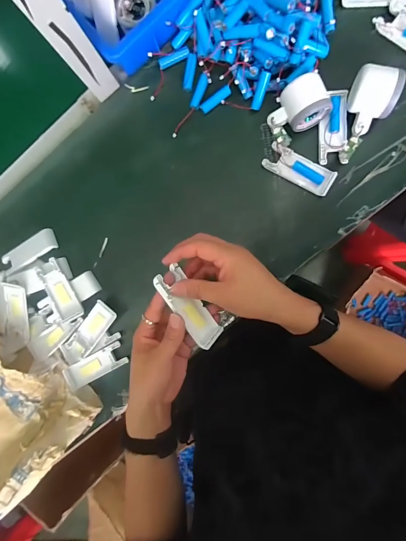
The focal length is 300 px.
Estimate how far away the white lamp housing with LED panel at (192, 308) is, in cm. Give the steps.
Endpoints: (158, 274), (211, 346)
Physical span ≈ 10.6 cm
Apparent span = √((211 - 158)² + (346 - 274)²) = 89 px
Depth = focal length · physical span / apparent span = 300 · 10.6 / 89 = 35.7 cm
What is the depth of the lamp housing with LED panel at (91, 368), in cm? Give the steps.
Endpoints: (64, 375), (120, 345)
Physical span ≈ 10.5 cm
Apparent span = √((120 - 64)² + (375 - 345)²) = 64 px
Depth = focal length · physical span / apparent span = 300 · 10.5 / 64 = 49.2 cm
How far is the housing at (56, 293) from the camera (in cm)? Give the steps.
Endpoints: (41, 262), (69, 320)
Physical span ≈ 10.6 cm
Apparent span = √((69 - 41)² + (320 - 262)²) = 64 px
Depth = focal length · physical span / apparent span = 300 · 10.6 / 64 = 49.7 cm
